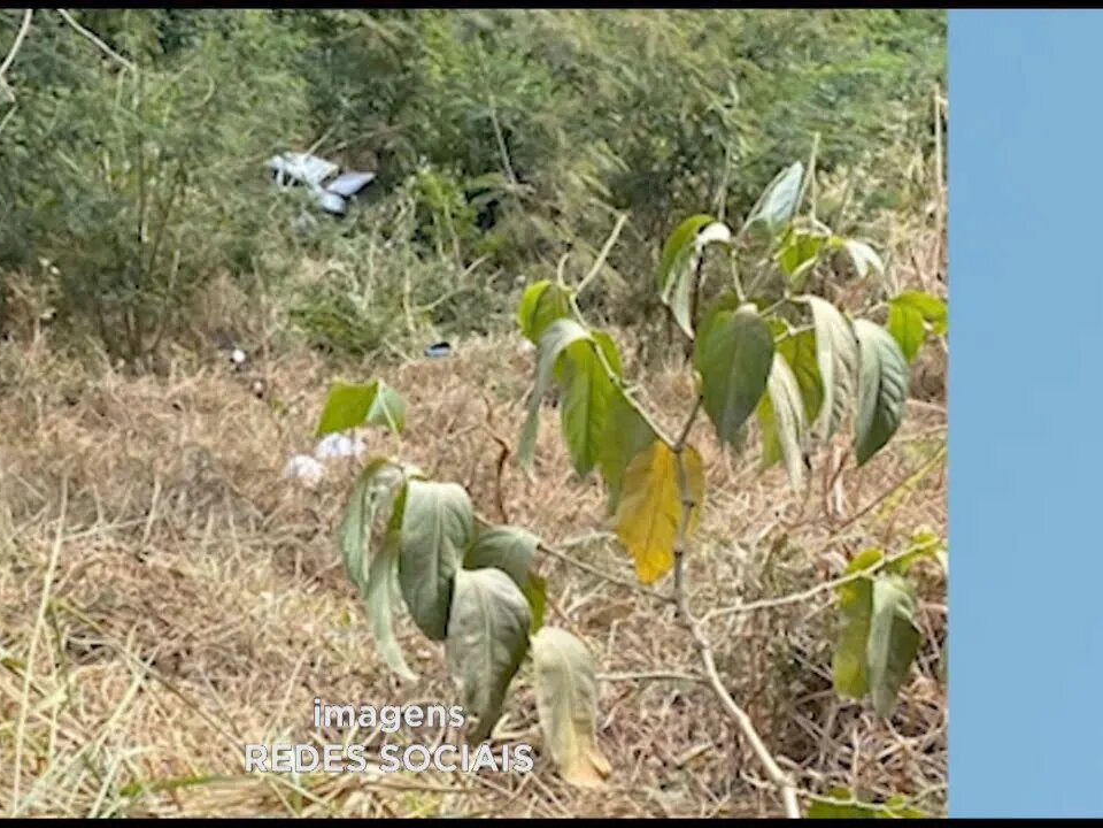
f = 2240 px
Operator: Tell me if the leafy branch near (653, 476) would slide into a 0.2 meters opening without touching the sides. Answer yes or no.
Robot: no
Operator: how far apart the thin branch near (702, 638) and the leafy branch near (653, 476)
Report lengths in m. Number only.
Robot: 0.13
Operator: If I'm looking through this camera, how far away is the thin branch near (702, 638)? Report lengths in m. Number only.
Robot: 1.62
